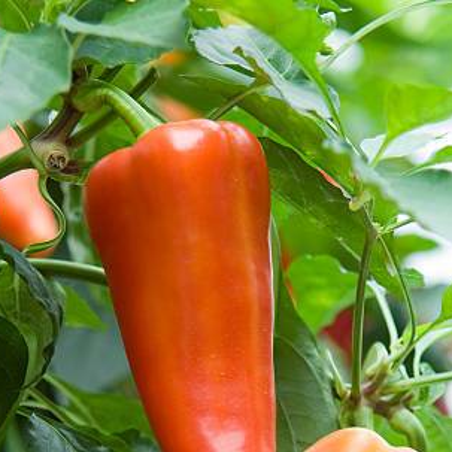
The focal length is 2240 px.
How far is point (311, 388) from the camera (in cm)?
77.8
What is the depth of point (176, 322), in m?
0.674
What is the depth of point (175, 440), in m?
0.676
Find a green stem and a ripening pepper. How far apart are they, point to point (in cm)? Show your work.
Green stem: at (360, 309), depth ~ 74.4 cm
Ripening pepper: at (196, 311), depth ~ 67.4 cm
Offset in the image plane ~ 5.4 cm
Depth offset = 74.4 - 67.4 = 7.0 cm
Distance = sqrt(offset in the image plane**2 + depth offset**2) = sqrt(5.4**2 + 7.0**2) = 8.8 cm
